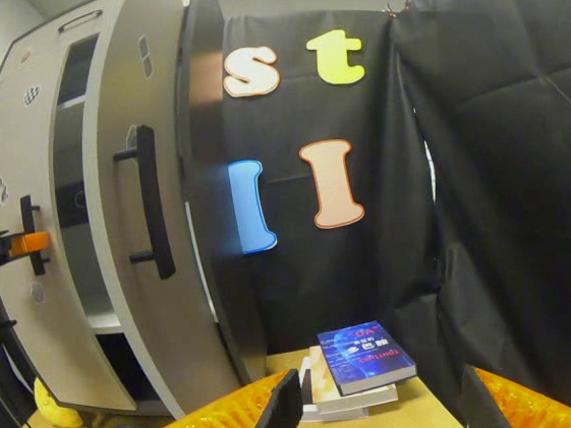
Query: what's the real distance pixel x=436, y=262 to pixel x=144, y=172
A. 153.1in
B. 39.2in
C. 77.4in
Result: B. 39.2in
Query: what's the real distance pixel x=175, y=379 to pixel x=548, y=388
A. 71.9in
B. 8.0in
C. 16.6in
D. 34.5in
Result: D. 34.5in
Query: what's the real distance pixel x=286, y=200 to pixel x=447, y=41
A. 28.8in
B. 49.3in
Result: A. 28.8in
